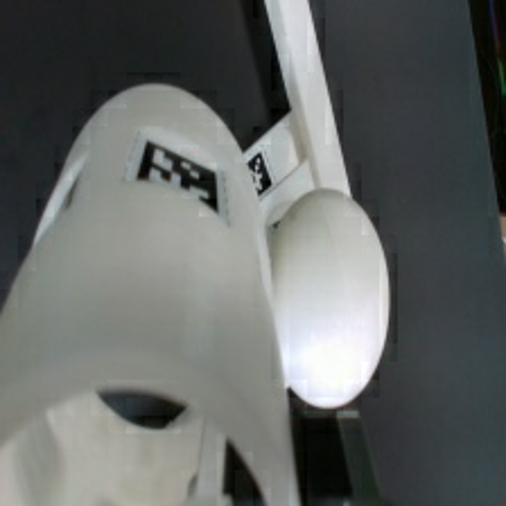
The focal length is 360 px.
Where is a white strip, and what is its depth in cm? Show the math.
Pixel: (292, 25)
Endpoints: (290, 100), (325, 92)
Apparent size = √((325 - 290)² + (100 - 92)²) = 36 px
Real size ≈ 2.7 cm
Distance = focal length · real size / apparent size = 360 · 2.7 / 36 = 27.0 cm
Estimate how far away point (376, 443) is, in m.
0.336
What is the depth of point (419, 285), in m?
0.331
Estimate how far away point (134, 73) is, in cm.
26.5
